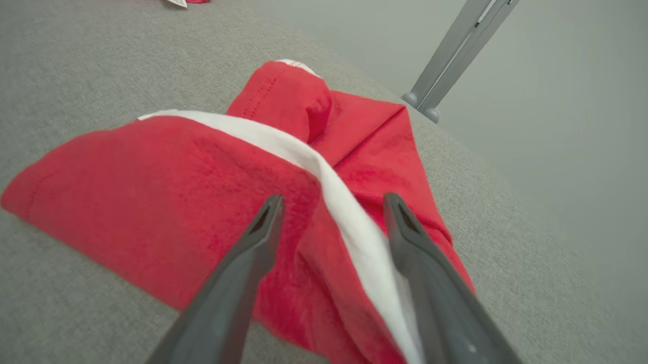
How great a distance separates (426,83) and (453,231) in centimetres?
46.7

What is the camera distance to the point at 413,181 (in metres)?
0.153

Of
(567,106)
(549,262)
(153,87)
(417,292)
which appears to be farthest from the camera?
(567,106)

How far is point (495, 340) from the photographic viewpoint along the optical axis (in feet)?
0.173

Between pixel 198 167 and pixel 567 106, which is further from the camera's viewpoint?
pixel 567 106

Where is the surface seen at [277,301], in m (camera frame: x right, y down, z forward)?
(-0.021, 0.054, 0.112)

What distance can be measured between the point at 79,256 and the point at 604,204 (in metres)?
0.747

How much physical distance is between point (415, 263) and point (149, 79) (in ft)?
0.777

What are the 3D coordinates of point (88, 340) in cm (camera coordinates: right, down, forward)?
(-10.7, 7.2, 10.7)

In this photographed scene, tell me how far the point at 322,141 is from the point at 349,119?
0.027 meters

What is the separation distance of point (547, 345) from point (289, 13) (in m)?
0.815

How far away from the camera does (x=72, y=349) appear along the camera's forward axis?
0.342ft

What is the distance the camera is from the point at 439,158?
25.6 cm

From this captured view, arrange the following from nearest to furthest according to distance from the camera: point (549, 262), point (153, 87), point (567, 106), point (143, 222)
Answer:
point (143, 222) < point (153, 87) < point (549, 262) < point (567, 106)

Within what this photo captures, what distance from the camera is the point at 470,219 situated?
0.214 m

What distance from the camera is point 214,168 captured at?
11.6 centimetres

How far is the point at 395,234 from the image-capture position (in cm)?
8.7

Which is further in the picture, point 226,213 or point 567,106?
point 567,106

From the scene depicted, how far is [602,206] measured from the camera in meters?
0.464

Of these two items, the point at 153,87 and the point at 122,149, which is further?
the point at 153,87

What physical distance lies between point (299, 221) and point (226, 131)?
0.182 feet

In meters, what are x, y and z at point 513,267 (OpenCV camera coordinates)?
(0.152, 0.069, 0.197)

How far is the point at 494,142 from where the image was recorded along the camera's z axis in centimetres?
53.5
